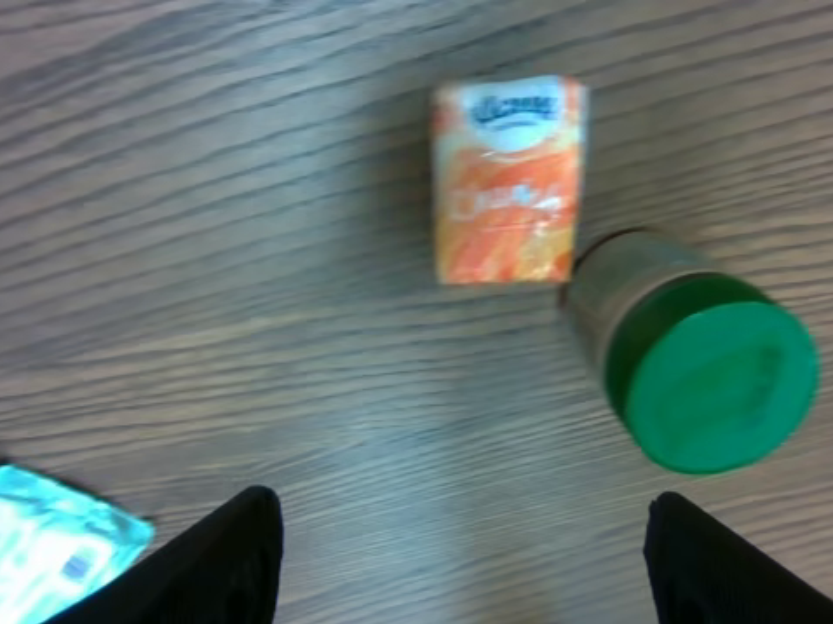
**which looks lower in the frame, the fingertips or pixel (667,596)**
Pixel (667,596) is lower in the frame.

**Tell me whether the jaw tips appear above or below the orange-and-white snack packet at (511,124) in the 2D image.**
In the 2D image, the jaw tips are below the orange-and-white snack packet at (511,124).

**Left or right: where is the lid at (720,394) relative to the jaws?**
right

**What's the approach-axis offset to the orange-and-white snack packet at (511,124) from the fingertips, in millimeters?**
Something like 136 millimeters.

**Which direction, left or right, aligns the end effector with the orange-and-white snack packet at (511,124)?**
My answer: right.

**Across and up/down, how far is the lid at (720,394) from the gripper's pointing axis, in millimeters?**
Aligning the claw with the lid at (720,394) in the tool frame takes 80 millimeters right and 29 millimeters down.

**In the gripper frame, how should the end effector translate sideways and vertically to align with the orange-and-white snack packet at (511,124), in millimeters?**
The gripper should go 14 millimeters right and 48 millimeters up.

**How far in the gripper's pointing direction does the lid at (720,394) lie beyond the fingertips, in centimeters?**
8.3 centimeters more.

